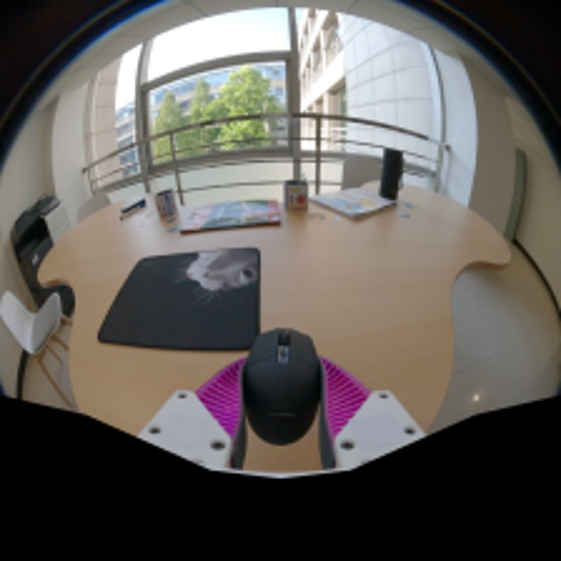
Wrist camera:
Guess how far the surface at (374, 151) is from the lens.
~66.0 inches
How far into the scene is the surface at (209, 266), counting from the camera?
~16.4 inches
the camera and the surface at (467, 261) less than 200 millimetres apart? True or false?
false
